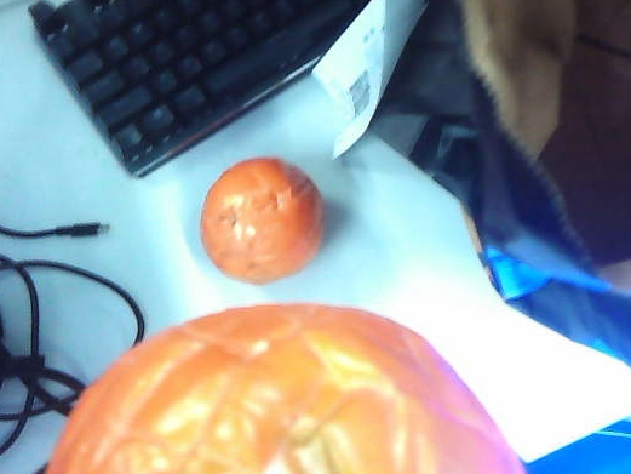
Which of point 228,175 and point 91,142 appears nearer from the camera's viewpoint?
point 228,175

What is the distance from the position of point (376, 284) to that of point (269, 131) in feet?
0.443

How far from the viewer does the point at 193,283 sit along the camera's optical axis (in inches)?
14.92

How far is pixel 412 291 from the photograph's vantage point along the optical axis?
1.210 feet

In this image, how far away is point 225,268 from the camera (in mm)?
328

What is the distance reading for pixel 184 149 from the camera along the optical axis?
0.393 metres

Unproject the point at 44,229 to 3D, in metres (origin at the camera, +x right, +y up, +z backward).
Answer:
(-0.187, 0.005, -0.392)

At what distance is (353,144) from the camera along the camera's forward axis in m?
0.392

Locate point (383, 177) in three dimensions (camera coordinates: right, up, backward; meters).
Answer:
(0.048, 0.042, -0.386)

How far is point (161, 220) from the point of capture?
0.390m

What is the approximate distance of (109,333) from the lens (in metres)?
0.374

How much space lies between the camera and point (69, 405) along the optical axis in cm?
35.9

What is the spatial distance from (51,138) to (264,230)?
19.9 centimetres

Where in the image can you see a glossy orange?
(286,415)

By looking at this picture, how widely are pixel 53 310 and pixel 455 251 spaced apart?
0.272m

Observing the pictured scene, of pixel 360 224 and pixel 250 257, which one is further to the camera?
pixel 360 224

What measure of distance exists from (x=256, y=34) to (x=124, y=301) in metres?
0.202
